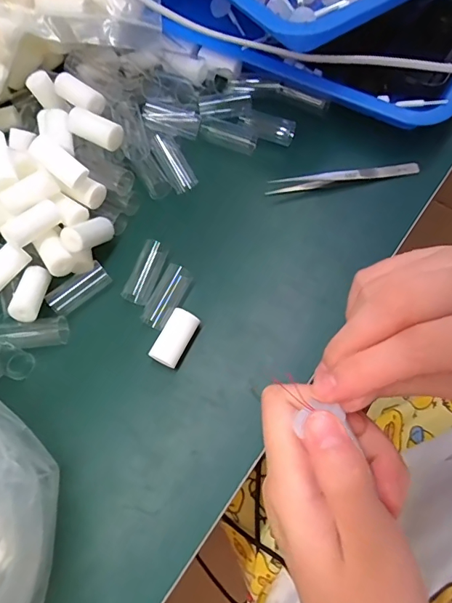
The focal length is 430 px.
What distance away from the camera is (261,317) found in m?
0.33

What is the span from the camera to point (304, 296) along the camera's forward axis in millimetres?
335

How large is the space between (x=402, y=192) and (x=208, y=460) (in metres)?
0.27

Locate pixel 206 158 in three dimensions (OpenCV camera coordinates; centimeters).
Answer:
(-1.8, -12.6, 37.7)

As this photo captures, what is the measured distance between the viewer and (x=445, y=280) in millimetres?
161

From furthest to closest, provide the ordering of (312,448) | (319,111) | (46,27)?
1. (319,111)
2. (46,27)
3. (312,448)

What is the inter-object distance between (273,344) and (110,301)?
131mm

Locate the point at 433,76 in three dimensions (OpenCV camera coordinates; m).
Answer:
(0.176, -0.190, 0.362)

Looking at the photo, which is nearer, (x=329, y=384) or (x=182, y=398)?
(x=329, y=384)

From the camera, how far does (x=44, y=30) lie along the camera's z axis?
342mm

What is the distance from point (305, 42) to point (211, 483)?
1.094 feet

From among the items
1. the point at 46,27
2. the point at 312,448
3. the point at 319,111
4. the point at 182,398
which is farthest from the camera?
the point at 319,111

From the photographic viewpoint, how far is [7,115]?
1.299 ft

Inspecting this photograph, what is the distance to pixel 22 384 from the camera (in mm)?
320

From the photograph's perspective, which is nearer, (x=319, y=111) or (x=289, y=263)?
(x=289, y=263)

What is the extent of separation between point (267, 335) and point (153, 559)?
6.60 inches

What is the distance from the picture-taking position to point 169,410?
30.4 cm

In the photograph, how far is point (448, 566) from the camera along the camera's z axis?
13.57 inches

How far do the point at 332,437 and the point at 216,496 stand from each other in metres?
0.16

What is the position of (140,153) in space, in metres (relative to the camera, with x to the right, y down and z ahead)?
(-0.074, -0.128, 0.370)

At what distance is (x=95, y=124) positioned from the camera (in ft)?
1.09

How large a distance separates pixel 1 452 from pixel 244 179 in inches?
10.66

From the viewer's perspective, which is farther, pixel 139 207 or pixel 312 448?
pixel 139 207
